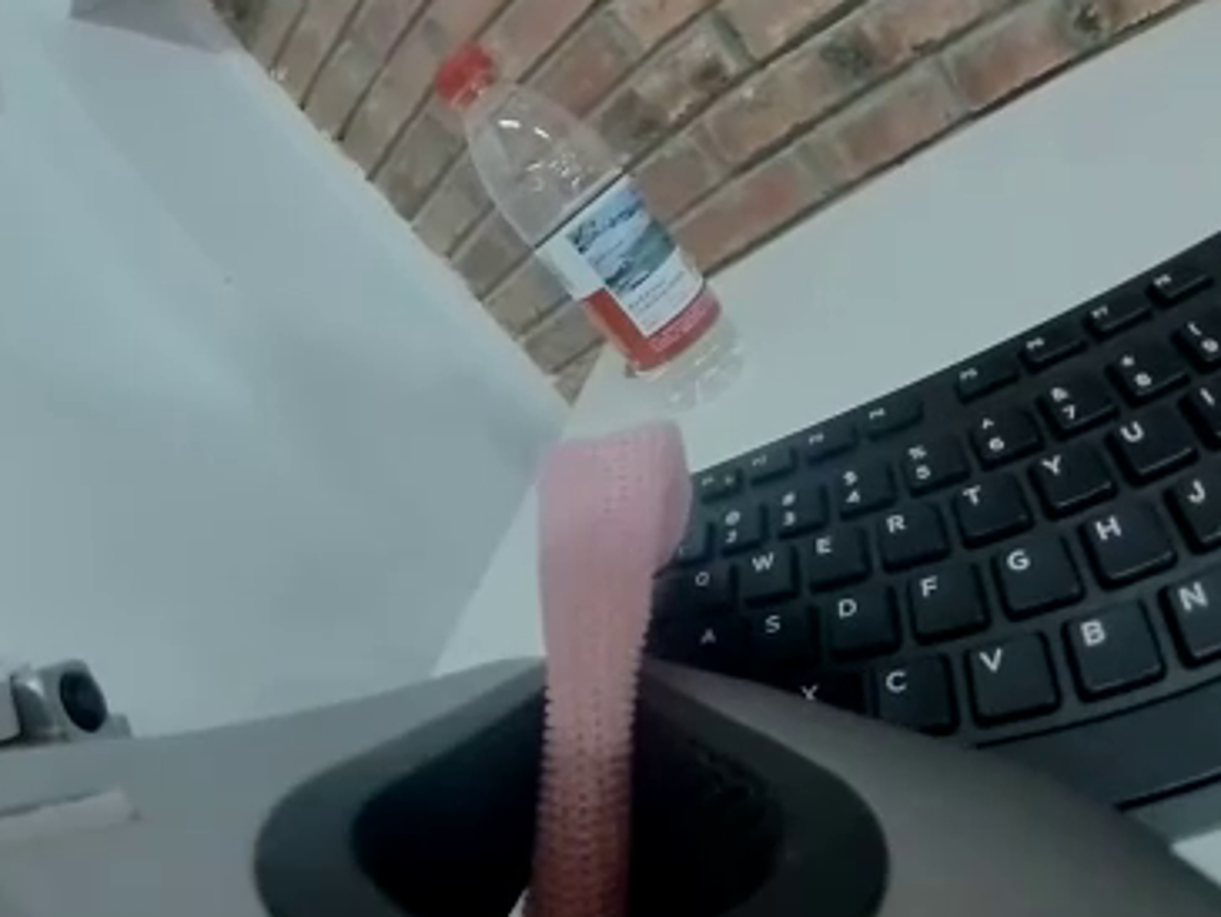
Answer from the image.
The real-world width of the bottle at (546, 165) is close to 6.0 cm.
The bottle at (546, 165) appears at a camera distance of 23.1 cm.
